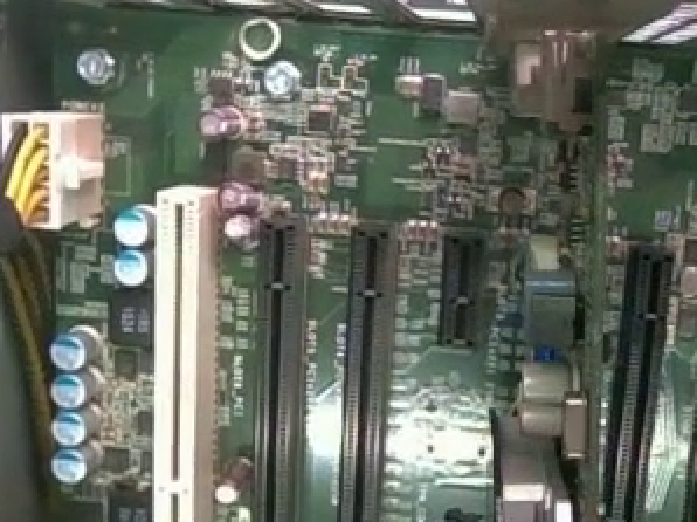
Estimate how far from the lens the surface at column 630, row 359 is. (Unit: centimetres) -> Estimated at 20.1 centimetres.
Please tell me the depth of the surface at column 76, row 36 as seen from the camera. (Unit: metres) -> Approximately 0.215 metres.
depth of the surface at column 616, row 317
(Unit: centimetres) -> Roughly 20.2 centimetres.
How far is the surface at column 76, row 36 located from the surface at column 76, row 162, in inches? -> Just about 1.2 inches.
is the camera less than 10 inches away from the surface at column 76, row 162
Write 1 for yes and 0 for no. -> 1
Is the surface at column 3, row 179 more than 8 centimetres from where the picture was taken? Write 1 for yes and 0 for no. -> 1
